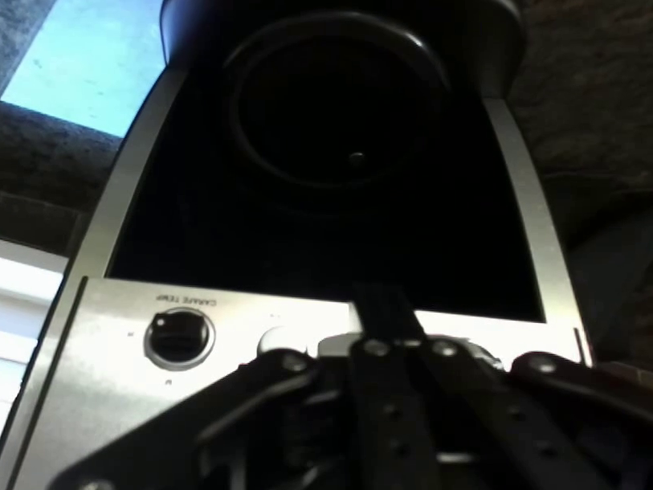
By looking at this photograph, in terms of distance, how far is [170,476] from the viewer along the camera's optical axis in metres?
0.086

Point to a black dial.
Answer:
(178, 339)

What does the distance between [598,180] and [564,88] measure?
91 mm

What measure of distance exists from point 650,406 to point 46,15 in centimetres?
38.2

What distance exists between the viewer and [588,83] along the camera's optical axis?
39.0 centimetres

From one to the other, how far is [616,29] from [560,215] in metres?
0.148

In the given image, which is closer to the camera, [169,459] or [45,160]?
[169,459]

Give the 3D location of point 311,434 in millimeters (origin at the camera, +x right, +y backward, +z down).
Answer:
(-3, -122, 40)

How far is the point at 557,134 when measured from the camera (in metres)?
0.421

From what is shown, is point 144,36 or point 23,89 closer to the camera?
point 144,36

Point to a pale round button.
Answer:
[282,339]

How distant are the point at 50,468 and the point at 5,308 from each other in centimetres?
37.3

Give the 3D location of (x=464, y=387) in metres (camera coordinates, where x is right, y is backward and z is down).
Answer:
(0.025, -0.111, 0.026)

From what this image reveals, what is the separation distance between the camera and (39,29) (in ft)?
1.201

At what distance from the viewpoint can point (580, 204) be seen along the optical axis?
1.521 ft

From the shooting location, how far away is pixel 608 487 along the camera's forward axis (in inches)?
3.20

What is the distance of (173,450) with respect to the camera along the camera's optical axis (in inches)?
3.61

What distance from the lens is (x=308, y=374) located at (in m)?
0.117

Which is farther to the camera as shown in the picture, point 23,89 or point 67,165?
point 67,165
